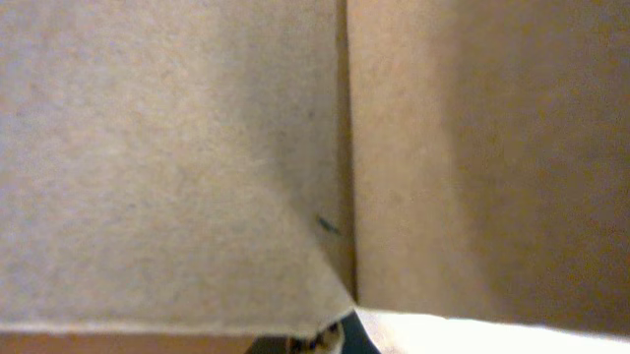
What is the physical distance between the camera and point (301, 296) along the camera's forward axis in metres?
0.065

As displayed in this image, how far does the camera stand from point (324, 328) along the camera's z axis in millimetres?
61

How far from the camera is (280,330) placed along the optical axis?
60 mm

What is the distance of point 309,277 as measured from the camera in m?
0.066
